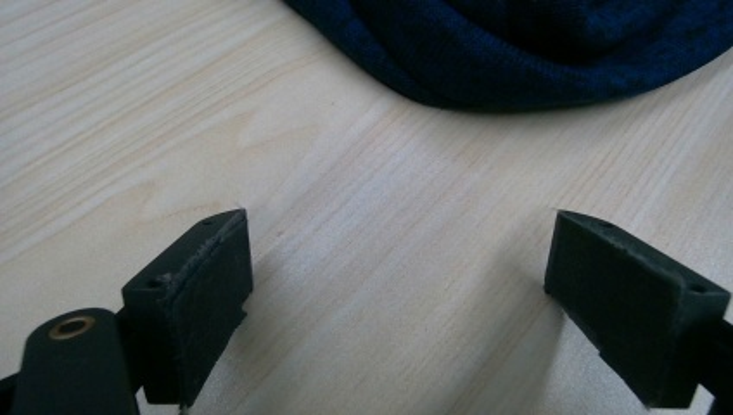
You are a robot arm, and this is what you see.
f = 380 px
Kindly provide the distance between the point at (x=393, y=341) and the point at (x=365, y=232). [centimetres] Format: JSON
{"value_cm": 3.2}
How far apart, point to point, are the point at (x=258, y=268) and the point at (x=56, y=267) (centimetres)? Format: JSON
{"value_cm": 6.0}
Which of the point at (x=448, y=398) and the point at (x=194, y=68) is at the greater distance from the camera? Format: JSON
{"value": "point at (x=194, y=68)"}
